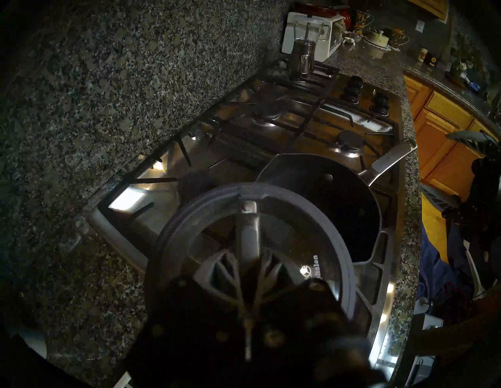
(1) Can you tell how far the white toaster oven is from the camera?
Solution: The white toaster oven sits 691mm from the camera.
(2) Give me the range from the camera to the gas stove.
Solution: In this image, the depth of the gas stove is roughly 477mm.
